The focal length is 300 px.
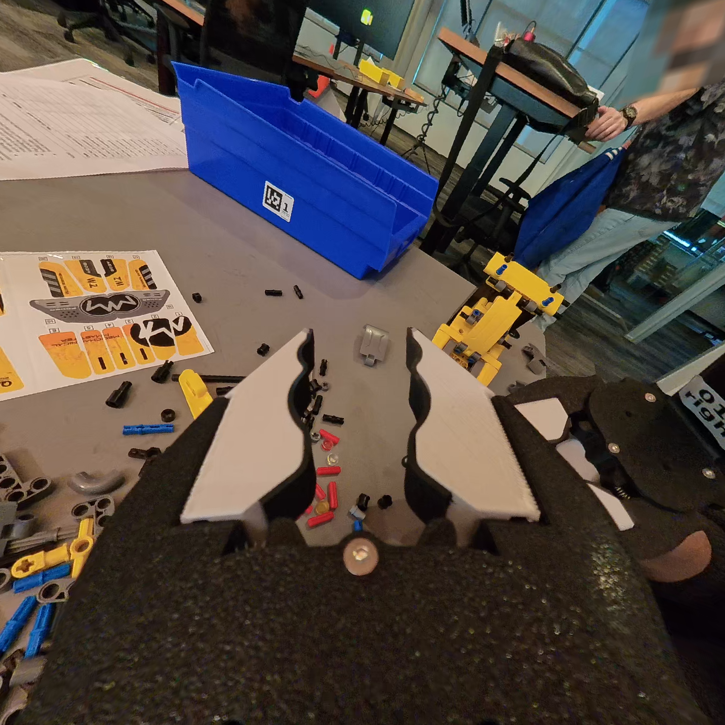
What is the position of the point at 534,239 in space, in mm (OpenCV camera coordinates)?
(942, -675, 1669)

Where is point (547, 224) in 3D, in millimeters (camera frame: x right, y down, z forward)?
(990, -741, 1629)

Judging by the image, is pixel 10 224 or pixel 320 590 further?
pixel 10 224

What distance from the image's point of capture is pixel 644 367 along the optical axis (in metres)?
2.816

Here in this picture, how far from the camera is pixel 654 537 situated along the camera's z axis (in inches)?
5.84

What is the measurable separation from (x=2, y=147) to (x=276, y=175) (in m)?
0.243

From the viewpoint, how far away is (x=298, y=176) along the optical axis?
33.2 cm

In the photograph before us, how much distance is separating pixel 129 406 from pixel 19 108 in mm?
409

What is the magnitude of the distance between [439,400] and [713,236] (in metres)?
6.737

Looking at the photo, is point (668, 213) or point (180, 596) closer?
point (180, 596)

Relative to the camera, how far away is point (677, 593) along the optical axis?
29.4cm

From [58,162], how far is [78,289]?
189 mm

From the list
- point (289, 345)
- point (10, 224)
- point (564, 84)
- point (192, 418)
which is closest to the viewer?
point (289, 345)

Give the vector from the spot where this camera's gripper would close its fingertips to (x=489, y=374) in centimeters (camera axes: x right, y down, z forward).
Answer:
(12.3, 2.6, 14.3)

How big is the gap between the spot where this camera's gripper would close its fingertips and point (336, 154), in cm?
46.5

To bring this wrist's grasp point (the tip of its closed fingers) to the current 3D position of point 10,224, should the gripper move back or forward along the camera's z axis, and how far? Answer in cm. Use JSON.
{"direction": "forward", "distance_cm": 8.0}

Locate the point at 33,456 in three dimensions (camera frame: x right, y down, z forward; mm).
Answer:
(-162, 47, 150)

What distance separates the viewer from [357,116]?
358.3 centimetres

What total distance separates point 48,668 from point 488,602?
65mm

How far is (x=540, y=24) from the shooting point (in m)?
4.853

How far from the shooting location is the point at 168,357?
212 millimetres

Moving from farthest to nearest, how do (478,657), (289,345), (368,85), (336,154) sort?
(368,85) → (336,154) → (289,345) → (478,657)

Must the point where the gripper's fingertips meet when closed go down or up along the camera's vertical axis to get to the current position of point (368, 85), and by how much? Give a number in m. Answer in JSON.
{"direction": "up", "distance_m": 2.587}

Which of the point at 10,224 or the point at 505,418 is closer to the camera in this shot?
the point at 505,418

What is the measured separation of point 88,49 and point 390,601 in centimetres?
424.3

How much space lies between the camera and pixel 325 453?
21.3 cm

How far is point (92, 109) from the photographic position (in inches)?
15.35
